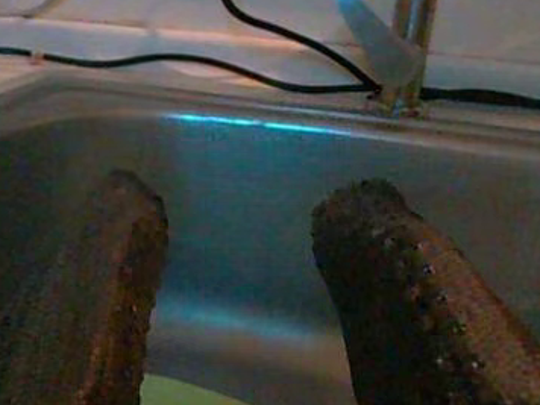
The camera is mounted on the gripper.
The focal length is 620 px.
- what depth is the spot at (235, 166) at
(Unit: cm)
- 42.2 centimetres
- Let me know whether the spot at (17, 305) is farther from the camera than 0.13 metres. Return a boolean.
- False
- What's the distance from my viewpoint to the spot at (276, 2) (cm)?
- 46.6 centimetres
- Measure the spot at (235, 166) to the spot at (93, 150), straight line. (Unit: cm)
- 9.9 centimetres
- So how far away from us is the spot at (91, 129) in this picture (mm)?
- 398 millimetres
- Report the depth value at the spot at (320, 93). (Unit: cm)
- 47.8 centimetres
